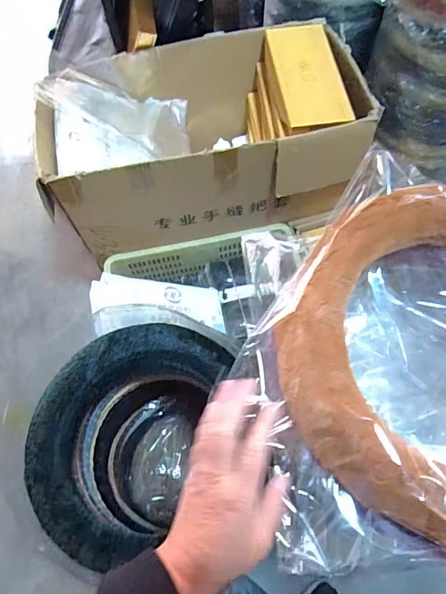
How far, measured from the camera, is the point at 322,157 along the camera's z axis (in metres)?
0.959

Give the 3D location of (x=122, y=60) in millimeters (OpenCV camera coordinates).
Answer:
(-250, -586, 1058)

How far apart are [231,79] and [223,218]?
44.7 centimetres

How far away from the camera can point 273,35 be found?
1026 mm

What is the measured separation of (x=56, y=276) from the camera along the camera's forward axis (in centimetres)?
142.0

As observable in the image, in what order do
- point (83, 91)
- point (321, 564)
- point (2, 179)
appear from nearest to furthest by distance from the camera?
point (321, 564) < point (83, 91) < point (2, 179)

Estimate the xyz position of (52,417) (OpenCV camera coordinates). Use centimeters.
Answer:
(-27.7, 19.6, 69.5)

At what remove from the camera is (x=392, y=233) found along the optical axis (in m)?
0.477

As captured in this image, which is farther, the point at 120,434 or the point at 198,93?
the point at 198,93

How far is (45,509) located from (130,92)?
978mm

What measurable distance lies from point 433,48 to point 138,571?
1086 millimetres

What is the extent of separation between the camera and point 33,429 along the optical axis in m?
0.687

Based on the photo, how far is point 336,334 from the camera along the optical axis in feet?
1.351

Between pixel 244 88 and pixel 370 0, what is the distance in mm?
385

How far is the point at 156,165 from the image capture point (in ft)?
2.975

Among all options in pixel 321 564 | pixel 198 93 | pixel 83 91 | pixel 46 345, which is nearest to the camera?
pixel 321 564

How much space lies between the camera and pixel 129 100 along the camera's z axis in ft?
3.716

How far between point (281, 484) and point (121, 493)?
2.558 ft

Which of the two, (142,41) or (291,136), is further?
(142,41)

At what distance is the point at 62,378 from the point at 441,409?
58.6 cm

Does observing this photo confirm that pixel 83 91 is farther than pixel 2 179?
No

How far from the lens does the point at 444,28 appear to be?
88.1cm

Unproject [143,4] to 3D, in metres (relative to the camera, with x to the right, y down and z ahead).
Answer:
(-0.187, -0.692, 1.011)
